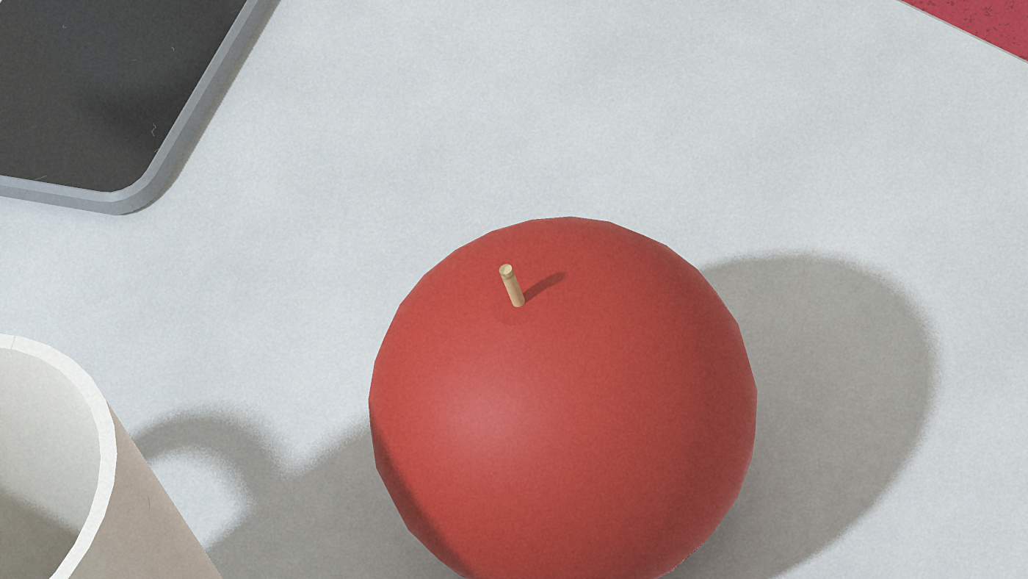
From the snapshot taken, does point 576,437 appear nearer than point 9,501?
Yes

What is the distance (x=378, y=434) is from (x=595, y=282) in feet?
0.177

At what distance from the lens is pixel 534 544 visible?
46.2 centimetres

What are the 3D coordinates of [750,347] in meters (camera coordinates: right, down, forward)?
(0.052, 0.013, 0.536)

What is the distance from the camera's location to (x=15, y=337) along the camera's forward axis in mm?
444

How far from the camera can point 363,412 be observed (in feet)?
1.811

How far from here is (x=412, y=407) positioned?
0.467 meters

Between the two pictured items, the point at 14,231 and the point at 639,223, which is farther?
the point at 14,231

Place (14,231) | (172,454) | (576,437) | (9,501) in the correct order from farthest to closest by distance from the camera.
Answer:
(14,231) > (172,454) > (9,501) > (576,437)

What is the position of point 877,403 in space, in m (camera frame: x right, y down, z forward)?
(0.078, 0.024, 0.518)

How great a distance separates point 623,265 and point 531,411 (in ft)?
0.120

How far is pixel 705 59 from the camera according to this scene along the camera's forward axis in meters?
0.593

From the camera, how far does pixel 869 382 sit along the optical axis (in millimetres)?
522

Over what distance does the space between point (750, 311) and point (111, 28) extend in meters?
0.204

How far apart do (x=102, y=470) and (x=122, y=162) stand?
0.669 feet

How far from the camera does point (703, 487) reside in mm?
466

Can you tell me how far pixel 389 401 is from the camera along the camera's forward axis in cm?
47.4

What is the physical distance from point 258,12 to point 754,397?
215 mm

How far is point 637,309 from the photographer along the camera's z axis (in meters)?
0.463

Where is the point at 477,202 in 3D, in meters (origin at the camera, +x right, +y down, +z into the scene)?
(-0.009, -0.021, 0.583)

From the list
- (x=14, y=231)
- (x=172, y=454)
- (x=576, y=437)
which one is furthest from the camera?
(x=14, y=231)

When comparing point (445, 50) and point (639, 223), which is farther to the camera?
point (445, 50)
